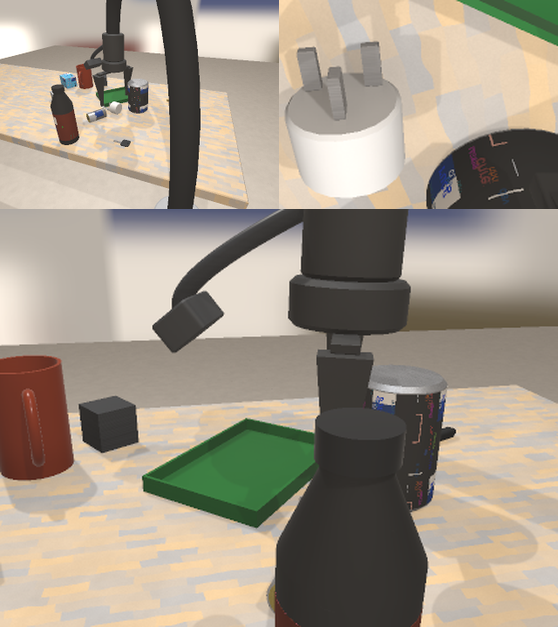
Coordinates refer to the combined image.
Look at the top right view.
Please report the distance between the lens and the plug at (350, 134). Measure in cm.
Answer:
roughly 13.9 cm
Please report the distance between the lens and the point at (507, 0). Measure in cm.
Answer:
roughly 15.7 cm
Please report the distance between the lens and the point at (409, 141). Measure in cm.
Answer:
roughly 19.3 cm
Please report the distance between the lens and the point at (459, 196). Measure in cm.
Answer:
roughly 17.2 cm
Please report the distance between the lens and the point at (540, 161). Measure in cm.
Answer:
roughly 17.2 cm
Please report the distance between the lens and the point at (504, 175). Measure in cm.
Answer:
roughly 16.8 cm
